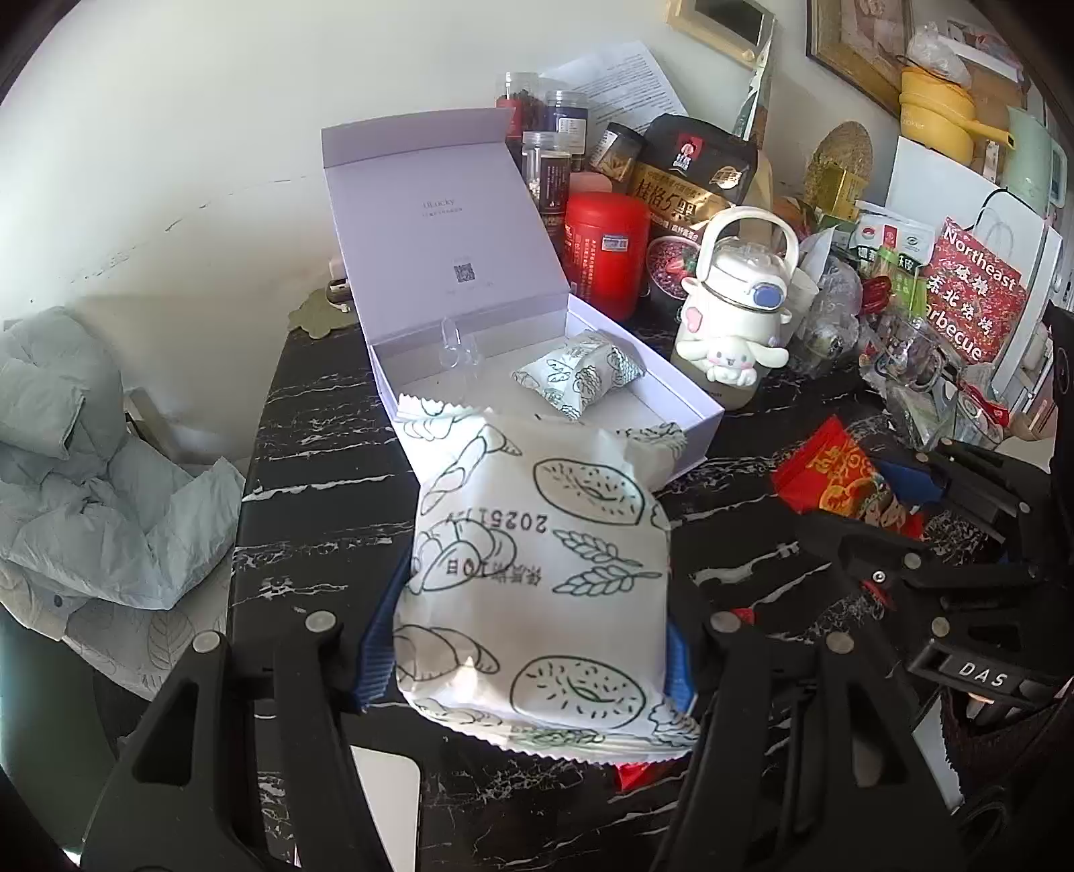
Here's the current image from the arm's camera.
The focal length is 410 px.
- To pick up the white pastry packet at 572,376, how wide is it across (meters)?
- approximately 0.057 metres
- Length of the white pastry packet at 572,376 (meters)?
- approximately 0.080 metres
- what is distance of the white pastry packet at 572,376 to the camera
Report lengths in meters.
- approximately 0.346 metres
